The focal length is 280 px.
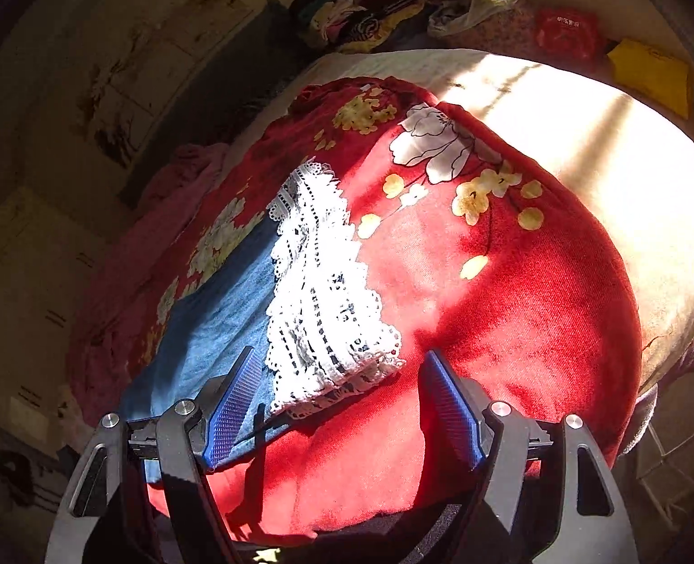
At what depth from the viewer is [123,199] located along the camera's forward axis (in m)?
1.962

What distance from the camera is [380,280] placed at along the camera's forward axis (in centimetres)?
14.9

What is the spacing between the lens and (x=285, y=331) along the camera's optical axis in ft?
0.481

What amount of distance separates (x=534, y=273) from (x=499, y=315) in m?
0.023

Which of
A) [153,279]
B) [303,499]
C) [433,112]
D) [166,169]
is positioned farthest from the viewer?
[166,169]

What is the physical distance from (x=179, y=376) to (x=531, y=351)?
31.9 centimetres

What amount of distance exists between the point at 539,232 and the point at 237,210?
17.08 inches

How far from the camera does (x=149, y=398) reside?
28.8 cm

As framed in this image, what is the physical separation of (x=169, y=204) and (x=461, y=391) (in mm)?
1173

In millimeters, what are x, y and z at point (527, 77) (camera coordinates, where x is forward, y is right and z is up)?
(153, 160, 179)

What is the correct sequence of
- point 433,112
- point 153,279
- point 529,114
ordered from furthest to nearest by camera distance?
point 153,279
point 433,112
point 529,114

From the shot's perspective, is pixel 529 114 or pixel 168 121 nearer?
pixel 529 114

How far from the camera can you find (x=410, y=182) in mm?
173

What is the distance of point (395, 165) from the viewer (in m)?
0.186

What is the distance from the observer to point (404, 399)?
107 mm

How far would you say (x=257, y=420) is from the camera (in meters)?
0.154

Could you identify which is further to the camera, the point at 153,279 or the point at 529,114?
the point at 153,279

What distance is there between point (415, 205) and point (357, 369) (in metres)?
0.103

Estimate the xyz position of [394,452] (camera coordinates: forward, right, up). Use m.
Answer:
(0.099, 0.020, -0.071)

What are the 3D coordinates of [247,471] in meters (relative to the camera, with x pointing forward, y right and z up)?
(0.150, -0.068, -0.131)

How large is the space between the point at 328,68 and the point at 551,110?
99.6 cm

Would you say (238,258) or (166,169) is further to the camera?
(166,169)

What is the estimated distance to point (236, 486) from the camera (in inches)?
6.02
